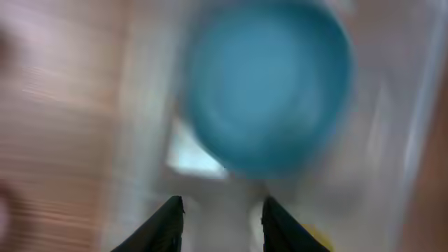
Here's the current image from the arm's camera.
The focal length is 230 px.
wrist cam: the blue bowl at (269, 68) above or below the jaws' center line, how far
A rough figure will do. 0.01 metres up
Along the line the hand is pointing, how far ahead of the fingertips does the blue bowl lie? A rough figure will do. 0.23 metres
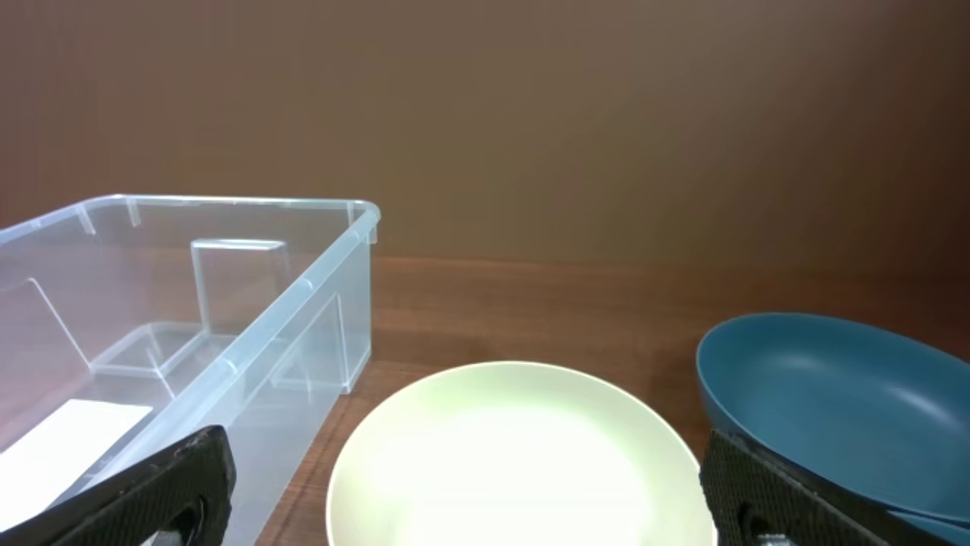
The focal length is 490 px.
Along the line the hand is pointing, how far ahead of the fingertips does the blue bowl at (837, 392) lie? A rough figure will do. 0.24 metres
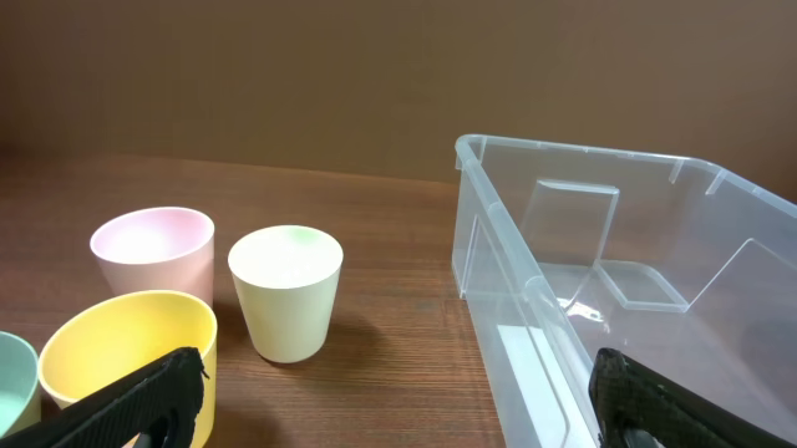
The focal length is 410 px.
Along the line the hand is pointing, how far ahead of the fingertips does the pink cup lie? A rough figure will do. 0.21 metres
